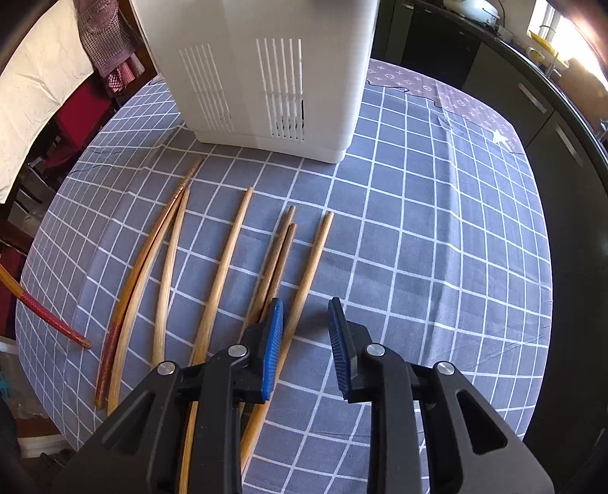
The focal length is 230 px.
more distant: pixel (314,82) or the loose chopsticks at (221,273) ... loose chopsticks at (221,273)
depth reading for pixel (289,435) (inches) ... 4.0
pixel (181,148) vs pixel (216,70) nearer ... pixel (216,70)
farther target (pixel (429,382), pixel (279,214)) ... pixel (279,214)
distance from the loose chopsticks at (221,273) to pixel (314,82) (inches) ... 4.7
pixel (475,117) range from camera (inches) ... 7.8
3D distance between pixel (279,214) and pixel (289,435) (inches) ... 5.4
